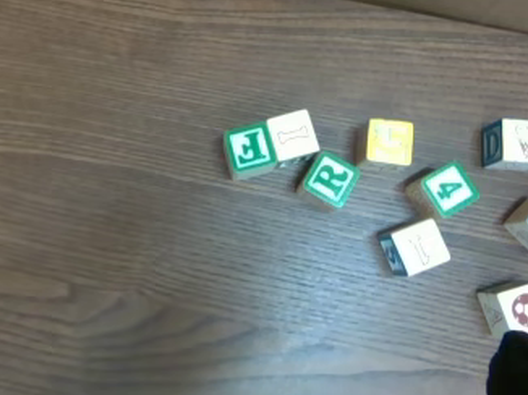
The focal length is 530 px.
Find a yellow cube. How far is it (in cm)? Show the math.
Position in the image: (386, 140)
Edge pixels: (360, 142), (412, 142)
Size in the image = 412 - 360 = 52 px
Actual size ≈ 3.5 cm
Distance = focal length * actual size / size in the image = 530 * 3.5 / 52 = 35.7 cm
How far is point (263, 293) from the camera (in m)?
0.368
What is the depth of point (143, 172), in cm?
38.5
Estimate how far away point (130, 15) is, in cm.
40.9
